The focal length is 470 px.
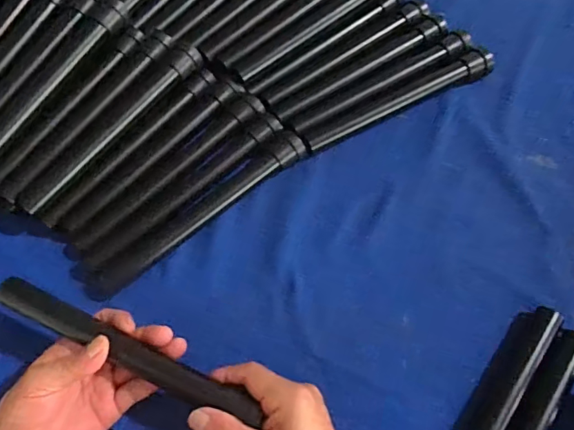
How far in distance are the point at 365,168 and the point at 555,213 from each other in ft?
0.655

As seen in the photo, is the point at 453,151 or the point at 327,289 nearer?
the point at 327,289

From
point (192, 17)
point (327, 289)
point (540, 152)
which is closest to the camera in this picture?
point (327, 289)

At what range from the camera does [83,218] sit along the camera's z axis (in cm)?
47.5

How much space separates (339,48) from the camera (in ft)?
1.870

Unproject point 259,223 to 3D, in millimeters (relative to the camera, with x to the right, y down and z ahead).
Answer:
(-29, 9, 486)

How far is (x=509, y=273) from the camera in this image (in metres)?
0.459

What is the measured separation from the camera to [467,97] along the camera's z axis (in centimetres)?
54.5

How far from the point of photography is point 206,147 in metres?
0.517

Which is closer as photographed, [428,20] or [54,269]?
[54,269]

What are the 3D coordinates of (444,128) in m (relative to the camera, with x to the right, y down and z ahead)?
(0.178, -0.098, 0.532)

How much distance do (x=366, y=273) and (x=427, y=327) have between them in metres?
0.076

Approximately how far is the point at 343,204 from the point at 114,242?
237mm

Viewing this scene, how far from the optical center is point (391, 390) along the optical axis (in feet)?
1.385

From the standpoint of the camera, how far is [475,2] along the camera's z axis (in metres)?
0.599

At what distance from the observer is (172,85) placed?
0.523 meters

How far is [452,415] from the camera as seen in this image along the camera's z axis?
1.338ft

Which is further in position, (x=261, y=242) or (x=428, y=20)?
(x=428, y=20)

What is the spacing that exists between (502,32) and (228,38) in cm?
33.4

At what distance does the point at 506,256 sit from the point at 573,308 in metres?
0.073

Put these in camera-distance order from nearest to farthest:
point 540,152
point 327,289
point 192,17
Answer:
point 327,289
point 540,152
point 192,17

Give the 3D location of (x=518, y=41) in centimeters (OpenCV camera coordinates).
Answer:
(28.1, -21.1, 57.1)

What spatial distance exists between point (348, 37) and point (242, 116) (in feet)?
0.562
